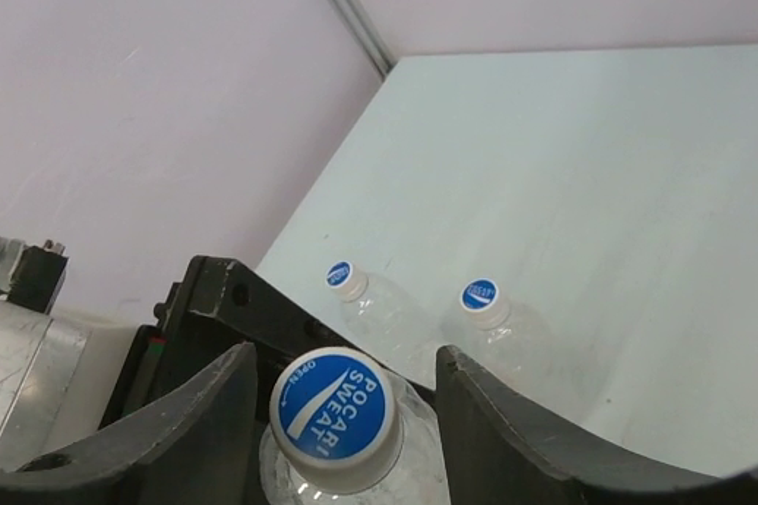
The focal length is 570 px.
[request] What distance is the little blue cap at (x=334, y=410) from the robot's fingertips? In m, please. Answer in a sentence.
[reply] Measured from the fingertips, the little blue cap at (x=334, y=410) is 0.018 m away.
